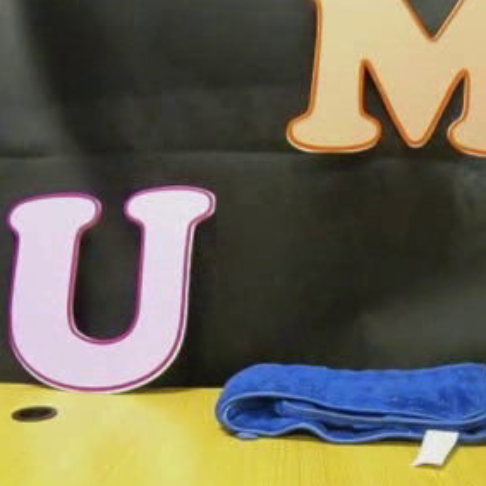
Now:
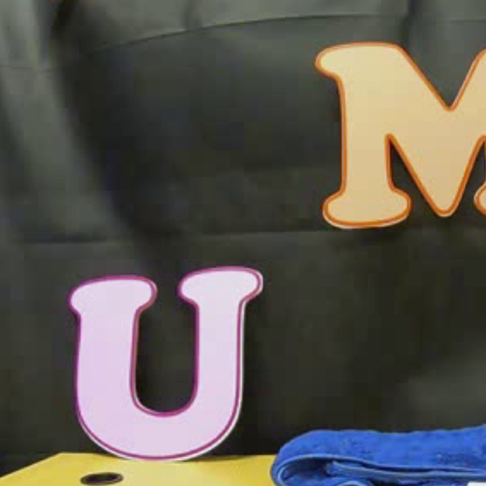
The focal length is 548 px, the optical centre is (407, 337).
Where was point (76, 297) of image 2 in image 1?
[16, 215]
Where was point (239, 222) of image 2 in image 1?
[195, 140]
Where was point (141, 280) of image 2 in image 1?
[86, 198]
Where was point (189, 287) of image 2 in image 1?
[136, 206]
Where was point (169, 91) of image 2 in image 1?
[135, 3]
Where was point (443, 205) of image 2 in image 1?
[415, 135]
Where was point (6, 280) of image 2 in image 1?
out of view
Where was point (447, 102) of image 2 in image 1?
[430, 32]
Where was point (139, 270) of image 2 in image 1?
[85, 187]
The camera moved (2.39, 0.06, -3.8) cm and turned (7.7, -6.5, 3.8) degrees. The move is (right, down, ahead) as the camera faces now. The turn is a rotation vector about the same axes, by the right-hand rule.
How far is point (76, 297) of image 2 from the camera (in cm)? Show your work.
Match in image 1: (16, 215)
Lens distortion: too large to triangulate
Depth: about 82.3 cm
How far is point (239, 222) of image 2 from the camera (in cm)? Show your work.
Match in image 1: (195, 140)
Lens distortion: too large to triangulate
Depth: about 83.3 cm
